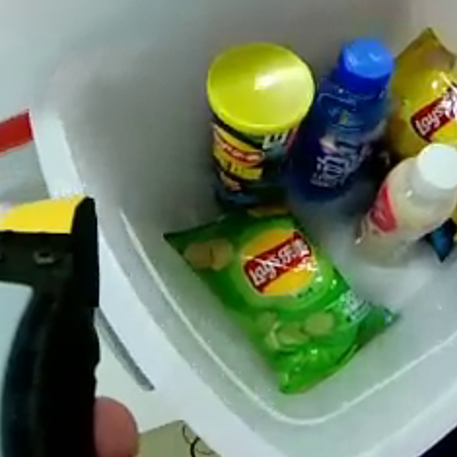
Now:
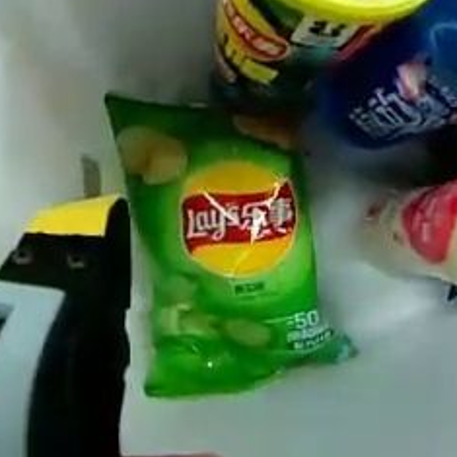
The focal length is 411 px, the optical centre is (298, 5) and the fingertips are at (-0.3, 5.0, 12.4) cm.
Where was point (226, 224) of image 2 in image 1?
[274, 267]
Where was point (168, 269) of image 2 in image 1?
[254, 312]
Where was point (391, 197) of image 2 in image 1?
[362, 217]
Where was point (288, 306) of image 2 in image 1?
[333, 293]
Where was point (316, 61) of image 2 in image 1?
[276, 155]
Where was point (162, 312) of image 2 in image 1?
[265, 339]
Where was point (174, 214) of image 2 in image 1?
[242, 278]
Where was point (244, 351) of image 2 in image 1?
[326, 340]
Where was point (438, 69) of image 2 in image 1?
[338, 131]
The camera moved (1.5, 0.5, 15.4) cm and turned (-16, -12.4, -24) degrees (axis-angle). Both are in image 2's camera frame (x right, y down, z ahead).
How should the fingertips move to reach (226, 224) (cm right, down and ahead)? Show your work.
In image 1: (274, 267)
Lens distortion: too large to triangulate
Estimated depth ≈ 18.5 cm
Right of the camera ≈ -3.7 cm
Down from the camera ≈ 11.1 cm
Offset = (right, down, depth) - fingertips = (-3.7, 11.1, 18.5) - (-0.3, 5.0, 12.4) = (-3.4, 6.1, 6.1) cm
If I closed now, would that point be between the fingertips? no
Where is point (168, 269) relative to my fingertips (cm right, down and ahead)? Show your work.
In image 1: (254, 312)
Lens distortion: too large to triangulate
Estimated depth ≈ 18.0 cm
Right of the camera ≈ -7.0 cm
Down from the camera ≈ 14.2 cm
Offset = (right, down, depth) - fingertips = (-7.0, 14.2, 18.0) - (-0.3, 5.0, 12.4) = (-6.7, 9.2, 5.6) cm
If I closed now, would that point be between the fingertips? no
